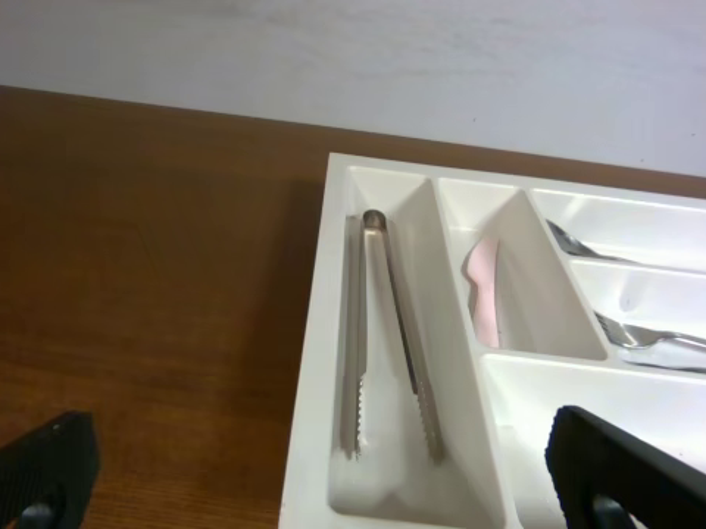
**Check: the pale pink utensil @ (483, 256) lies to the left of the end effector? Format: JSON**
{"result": false}

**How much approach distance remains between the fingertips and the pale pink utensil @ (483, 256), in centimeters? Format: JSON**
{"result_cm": 29.4}

